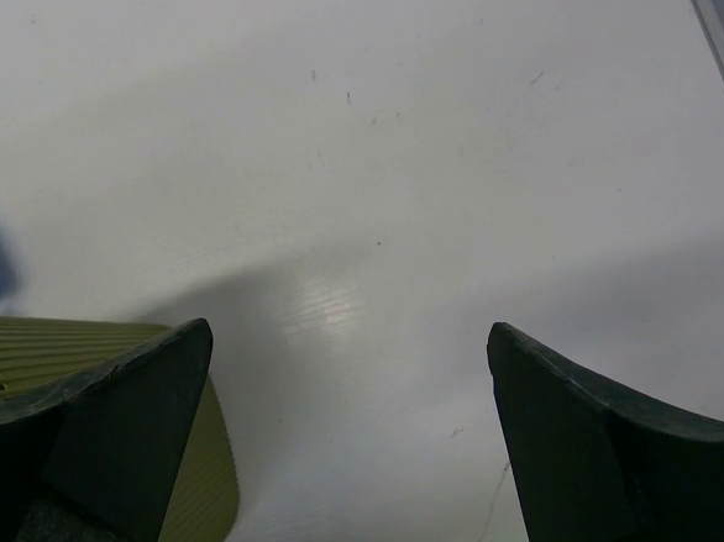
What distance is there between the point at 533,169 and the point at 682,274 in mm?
131

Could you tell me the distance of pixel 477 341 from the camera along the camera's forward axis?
0.36 metres

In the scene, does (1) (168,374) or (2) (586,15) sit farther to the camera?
(2) (586,15)

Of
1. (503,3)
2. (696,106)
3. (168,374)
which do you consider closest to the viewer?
(168,374)

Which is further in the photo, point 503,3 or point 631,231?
point 503,3

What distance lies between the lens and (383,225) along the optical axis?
0.38 m

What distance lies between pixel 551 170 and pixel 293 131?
0.674 ft

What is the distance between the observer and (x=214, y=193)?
40.4 centimetres

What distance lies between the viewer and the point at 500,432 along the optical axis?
359mm

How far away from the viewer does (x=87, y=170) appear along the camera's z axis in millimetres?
423

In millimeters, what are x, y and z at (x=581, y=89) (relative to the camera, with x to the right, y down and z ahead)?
(166, -138, 364)

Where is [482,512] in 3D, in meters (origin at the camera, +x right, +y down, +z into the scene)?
(0.090, 0.180, 0.358)

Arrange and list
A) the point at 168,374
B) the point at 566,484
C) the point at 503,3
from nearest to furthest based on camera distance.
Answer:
the point at 566,484 → the point at 168,374 → the point at 503,3

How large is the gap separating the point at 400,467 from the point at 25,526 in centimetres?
32.7

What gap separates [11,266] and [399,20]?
39.7 cm

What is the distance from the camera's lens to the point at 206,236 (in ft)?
1.32

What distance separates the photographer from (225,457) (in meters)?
0.37

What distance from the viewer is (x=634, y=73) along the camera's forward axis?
1.176 ft

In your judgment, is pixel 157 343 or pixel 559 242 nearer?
pixel 157 343

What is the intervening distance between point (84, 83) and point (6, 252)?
0.17 meters

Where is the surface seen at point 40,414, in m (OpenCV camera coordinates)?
(-0.053, 0.023, 0.079)

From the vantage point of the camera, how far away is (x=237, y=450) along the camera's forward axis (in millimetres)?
389

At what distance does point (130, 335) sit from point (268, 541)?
0.20 meters
